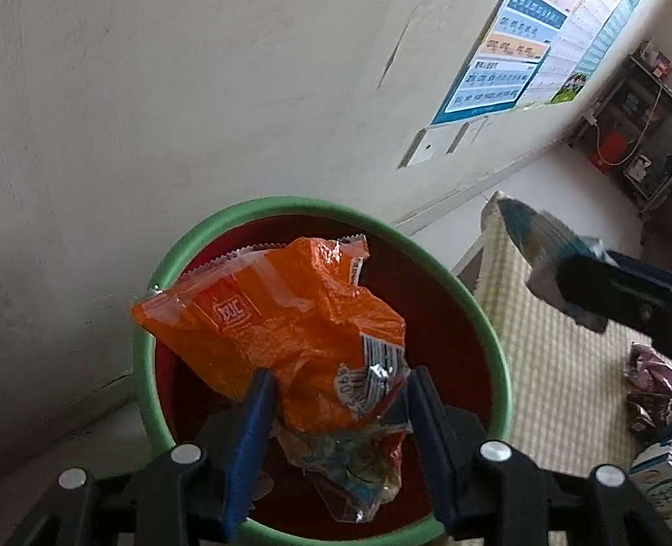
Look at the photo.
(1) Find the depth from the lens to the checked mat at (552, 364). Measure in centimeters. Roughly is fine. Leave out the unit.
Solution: 32
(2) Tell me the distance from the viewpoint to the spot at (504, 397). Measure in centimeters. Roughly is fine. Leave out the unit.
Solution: 24
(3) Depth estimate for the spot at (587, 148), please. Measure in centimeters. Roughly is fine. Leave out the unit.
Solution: 199
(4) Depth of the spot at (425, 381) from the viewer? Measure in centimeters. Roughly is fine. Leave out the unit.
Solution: 10
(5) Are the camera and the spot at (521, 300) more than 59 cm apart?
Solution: No
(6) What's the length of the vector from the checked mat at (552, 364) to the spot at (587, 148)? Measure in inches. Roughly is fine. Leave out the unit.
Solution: 91
